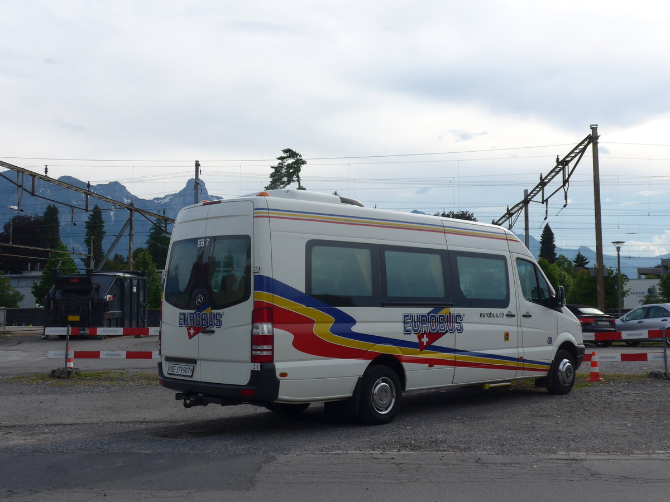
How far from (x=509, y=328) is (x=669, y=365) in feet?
24.4

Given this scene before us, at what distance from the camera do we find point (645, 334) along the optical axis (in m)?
13.6

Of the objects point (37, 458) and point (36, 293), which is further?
point (36, 293)

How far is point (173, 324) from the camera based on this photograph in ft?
26.9

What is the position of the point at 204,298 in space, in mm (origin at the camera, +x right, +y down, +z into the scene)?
(-1503, 544, 7816)

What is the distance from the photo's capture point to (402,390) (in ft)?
28.7

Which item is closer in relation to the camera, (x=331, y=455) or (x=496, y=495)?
(x=496, y=495)

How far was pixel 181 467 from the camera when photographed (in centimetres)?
622

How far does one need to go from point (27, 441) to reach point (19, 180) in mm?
23364

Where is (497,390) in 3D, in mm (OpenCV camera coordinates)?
(2879, 2473, 12039)

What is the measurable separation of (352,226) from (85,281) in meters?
17.9

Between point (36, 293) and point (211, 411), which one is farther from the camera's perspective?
point (36, 293)

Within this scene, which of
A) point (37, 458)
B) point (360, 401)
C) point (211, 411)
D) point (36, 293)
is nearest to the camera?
point (37, 458)

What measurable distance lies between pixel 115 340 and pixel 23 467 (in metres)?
20.4

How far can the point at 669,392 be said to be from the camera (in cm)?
1132

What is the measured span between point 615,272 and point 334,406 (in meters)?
53.9

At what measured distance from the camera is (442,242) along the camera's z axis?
9570 mm

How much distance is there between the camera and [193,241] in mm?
8172

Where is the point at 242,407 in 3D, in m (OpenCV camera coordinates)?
(-1.38, 2.35, 10.16)

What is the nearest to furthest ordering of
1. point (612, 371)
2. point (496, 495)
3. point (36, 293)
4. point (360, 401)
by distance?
point (496, 495), point (360, 401), point (612, 371), point (36, 293)

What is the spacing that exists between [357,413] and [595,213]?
924 inches

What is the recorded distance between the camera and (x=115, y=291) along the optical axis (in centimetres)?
2464

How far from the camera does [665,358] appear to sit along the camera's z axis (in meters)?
12.9
